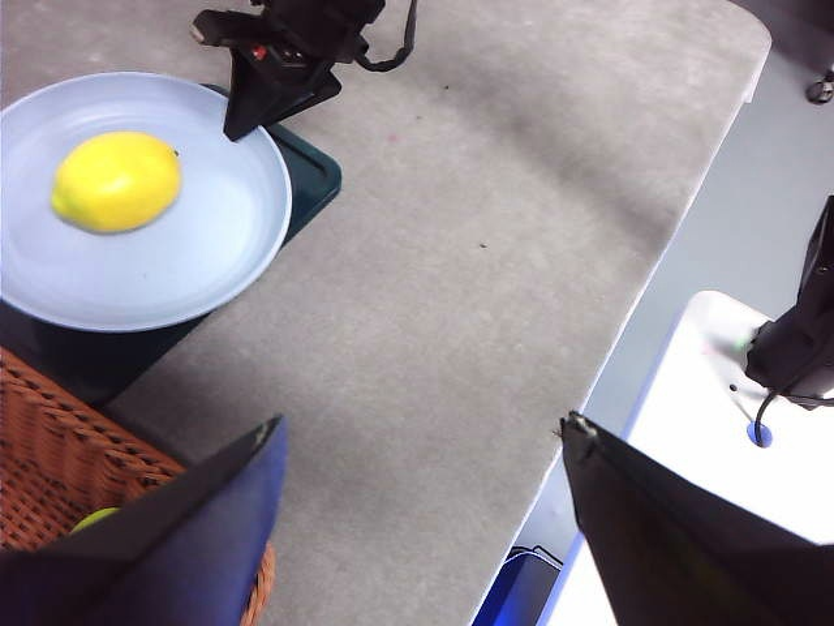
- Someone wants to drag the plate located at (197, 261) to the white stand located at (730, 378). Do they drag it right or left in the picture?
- Right.
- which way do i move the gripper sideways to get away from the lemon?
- Right.
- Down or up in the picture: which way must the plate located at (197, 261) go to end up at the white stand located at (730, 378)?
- Down.
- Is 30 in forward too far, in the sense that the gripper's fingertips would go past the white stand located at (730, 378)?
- Yes.
